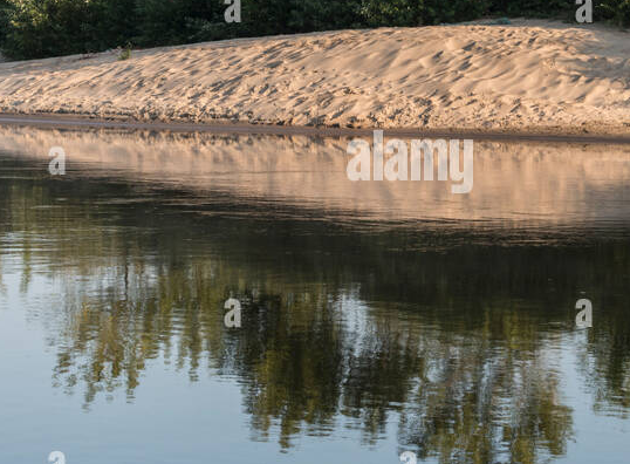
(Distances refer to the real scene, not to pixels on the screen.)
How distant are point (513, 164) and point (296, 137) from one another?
9.41 meters

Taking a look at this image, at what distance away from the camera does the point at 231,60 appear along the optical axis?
148 feet

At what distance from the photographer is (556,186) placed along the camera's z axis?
22321 mm

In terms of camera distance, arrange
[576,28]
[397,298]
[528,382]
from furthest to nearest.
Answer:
[576,28] → [397,298] → [528,382]

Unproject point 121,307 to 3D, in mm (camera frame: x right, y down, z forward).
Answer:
(-1491, 582, 12623)

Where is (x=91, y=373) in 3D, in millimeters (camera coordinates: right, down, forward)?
(-1397, 885, 10288)

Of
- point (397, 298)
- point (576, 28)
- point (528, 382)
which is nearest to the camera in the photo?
point (528, 382)

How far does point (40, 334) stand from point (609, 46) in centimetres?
2881

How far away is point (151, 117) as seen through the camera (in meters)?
41.6

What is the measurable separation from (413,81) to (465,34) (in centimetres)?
350

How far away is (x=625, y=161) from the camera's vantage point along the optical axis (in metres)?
27.1

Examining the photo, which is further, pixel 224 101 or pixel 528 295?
pixel 224 101

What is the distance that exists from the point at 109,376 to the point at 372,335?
203cm

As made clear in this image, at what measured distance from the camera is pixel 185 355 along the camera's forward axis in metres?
10.8

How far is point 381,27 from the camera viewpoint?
45259 millimetres

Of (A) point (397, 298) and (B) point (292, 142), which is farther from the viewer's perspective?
(B) point (292, 142)

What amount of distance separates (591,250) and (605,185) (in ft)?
23.2

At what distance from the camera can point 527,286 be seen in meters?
13.4

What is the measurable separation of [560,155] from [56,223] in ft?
41.9

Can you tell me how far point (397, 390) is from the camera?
9.60 meters

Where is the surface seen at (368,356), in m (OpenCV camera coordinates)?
(0.35, 0.82, 10.62)

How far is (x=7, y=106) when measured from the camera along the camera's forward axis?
153 ft

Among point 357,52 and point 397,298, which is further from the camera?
point 357,52
